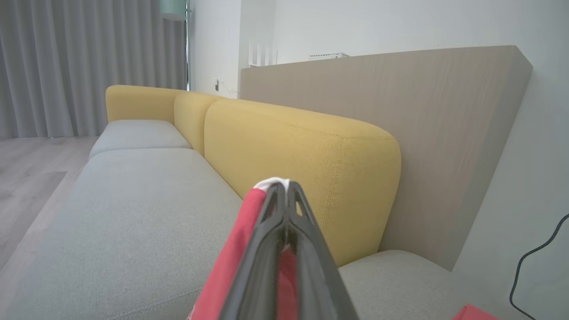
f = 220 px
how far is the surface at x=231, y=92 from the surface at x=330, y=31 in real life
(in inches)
35.7 in
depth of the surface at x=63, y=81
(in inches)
96.5 in
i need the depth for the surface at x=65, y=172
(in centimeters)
162.5 cm
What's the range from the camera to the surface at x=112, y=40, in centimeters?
258.6 cm
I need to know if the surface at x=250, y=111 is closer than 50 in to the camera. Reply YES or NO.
YES
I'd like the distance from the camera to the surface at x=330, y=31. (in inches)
46.4 in
